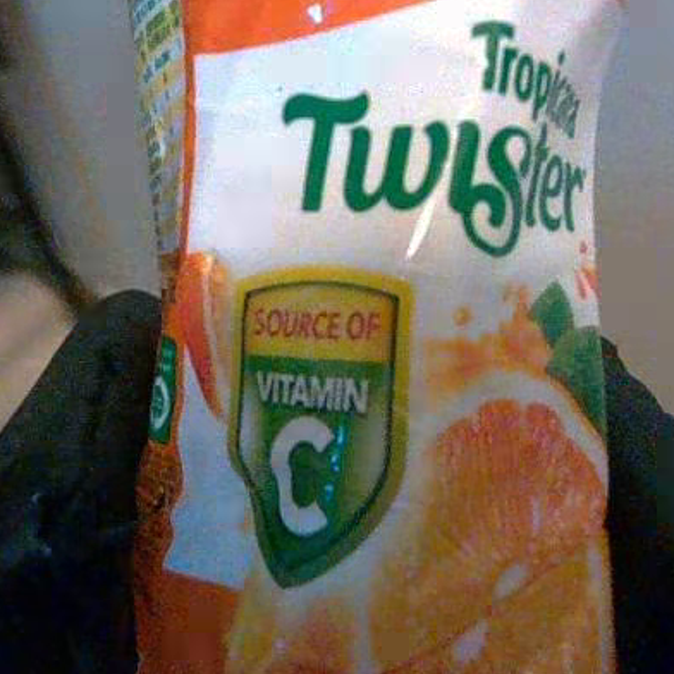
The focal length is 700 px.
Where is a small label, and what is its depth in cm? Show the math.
Pixel: (318, 391)
Endpoints: (309, 580), (326, 269)
Size in the image = √((326 - 309)² + (580 - 269)²) = 311 px
Actual size ≈ 2.6 cm
Distance = focal length × actual size / size in the image = 700 × 2.6 / 311 = 5.9 cm
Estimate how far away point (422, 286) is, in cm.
6.0
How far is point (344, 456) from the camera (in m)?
0.06
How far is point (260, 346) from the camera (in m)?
0.06
